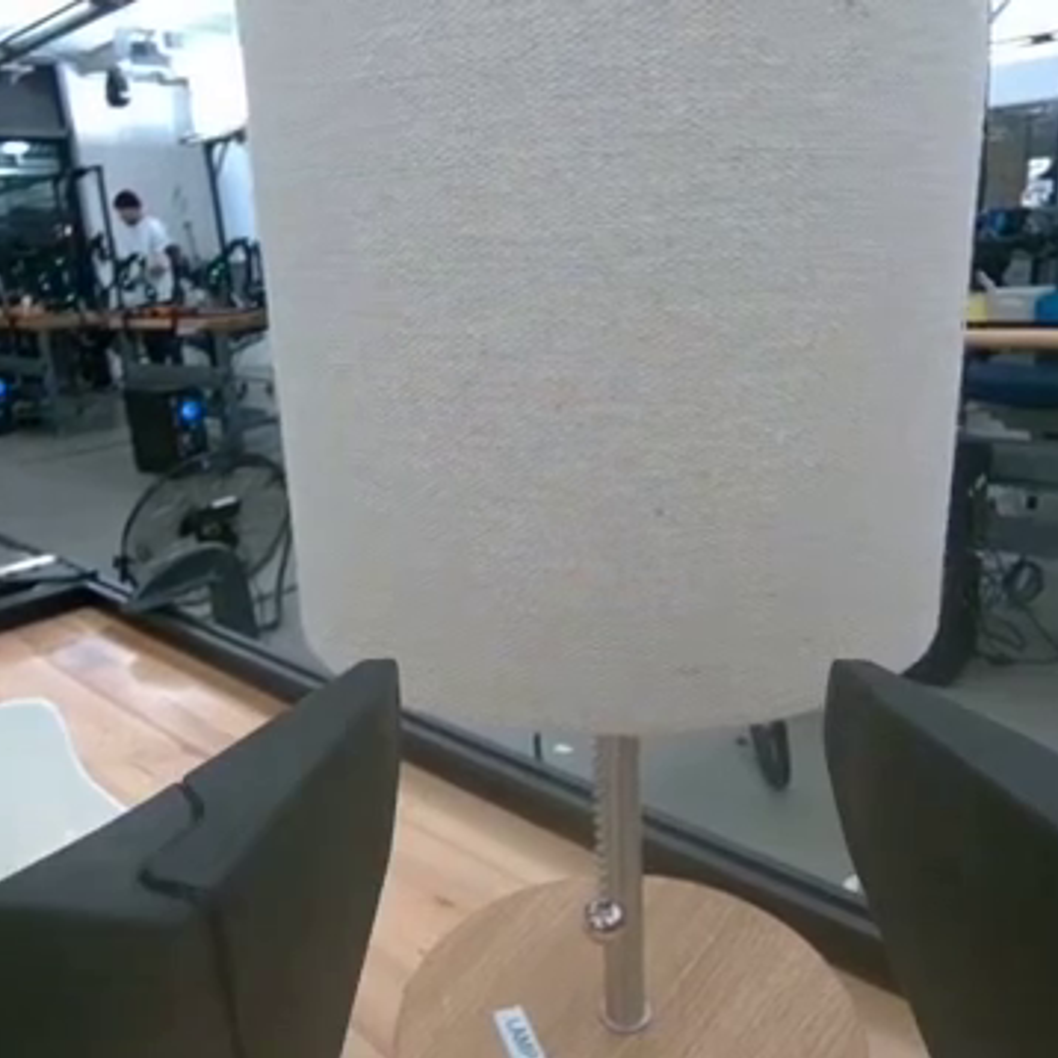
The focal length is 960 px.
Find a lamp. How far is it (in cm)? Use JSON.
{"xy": [613, 202], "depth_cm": 17.1}
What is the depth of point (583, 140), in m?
0.17
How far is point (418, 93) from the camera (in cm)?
17.1
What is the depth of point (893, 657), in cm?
20.2
